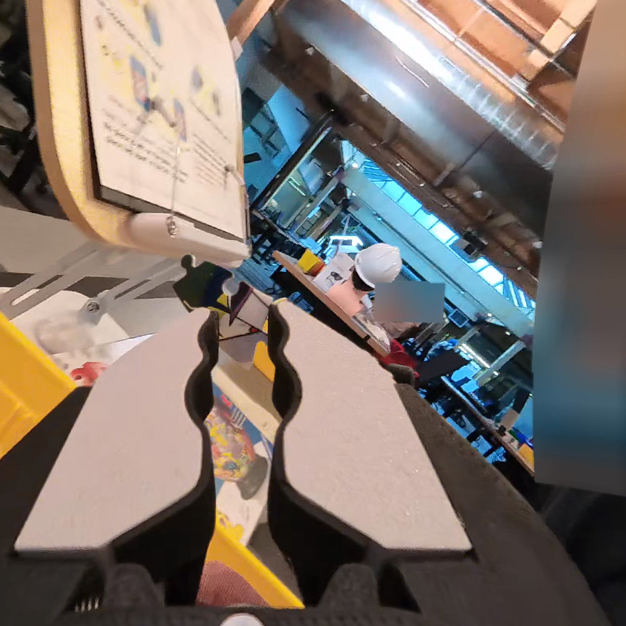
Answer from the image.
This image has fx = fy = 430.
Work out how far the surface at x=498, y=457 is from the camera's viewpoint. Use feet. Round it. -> 15 feet
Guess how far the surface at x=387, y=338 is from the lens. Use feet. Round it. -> 8 feet
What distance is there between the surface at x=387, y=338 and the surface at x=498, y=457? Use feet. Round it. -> 9 feet
